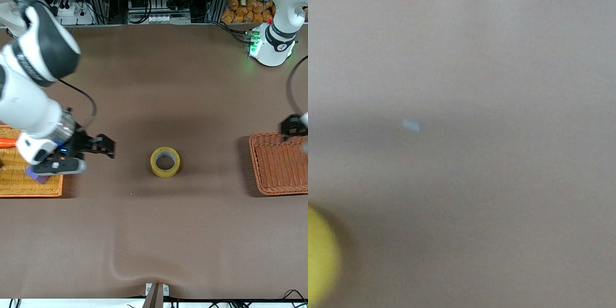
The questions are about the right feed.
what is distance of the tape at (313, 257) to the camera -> About 470 mm.
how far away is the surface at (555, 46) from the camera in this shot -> About 455 mm.
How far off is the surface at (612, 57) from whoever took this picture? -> About 449 mm.
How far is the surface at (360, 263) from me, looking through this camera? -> About 504 mm.
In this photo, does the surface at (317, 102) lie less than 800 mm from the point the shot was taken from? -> Yes.
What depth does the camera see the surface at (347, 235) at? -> About 503 mm.
